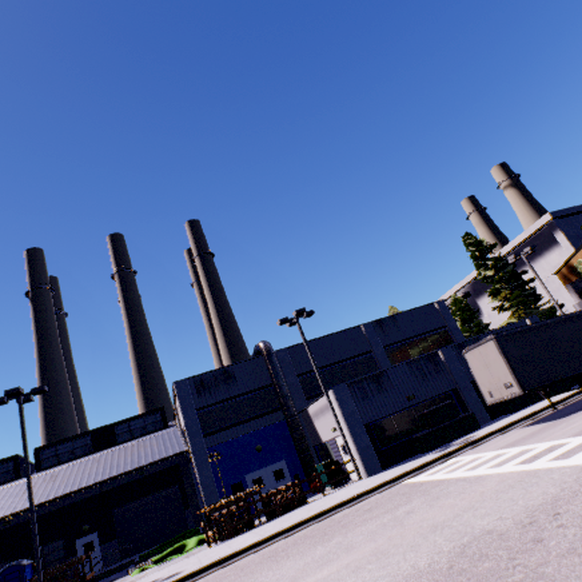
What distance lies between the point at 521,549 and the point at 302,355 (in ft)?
90.2

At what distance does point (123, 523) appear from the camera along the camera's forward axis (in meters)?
33.5

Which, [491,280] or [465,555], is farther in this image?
[491,280]

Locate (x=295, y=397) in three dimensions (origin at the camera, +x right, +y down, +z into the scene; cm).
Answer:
(31, 798, 3287)

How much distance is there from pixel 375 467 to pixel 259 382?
11.6 metres

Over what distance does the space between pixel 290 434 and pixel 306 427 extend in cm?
151

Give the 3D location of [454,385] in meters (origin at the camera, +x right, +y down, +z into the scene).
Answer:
(10.29, 5.90, 27.62)

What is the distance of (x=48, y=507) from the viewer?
32.6 meters

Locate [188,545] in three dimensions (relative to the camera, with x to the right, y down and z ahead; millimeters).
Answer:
(-5863, 14452, 25165)

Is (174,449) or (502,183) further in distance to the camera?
(502,183)

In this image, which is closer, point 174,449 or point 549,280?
point 174,449

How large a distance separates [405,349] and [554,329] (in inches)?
641

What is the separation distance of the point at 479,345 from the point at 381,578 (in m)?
15.2

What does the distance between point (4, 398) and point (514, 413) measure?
27868mm

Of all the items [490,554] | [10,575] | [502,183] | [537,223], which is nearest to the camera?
[490,554]

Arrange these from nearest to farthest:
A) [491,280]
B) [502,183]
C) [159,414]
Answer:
1. [491,280]
2. [159,414]
3. [502,183]

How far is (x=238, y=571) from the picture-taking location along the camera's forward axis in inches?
577

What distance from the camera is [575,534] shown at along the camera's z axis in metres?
7.04

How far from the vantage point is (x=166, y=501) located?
34.8 m

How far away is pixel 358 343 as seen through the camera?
3626 cm

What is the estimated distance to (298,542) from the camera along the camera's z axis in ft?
50.7

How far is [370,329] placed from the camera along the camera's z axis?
121 feet

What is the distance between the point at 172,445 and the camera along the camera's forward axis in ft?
107
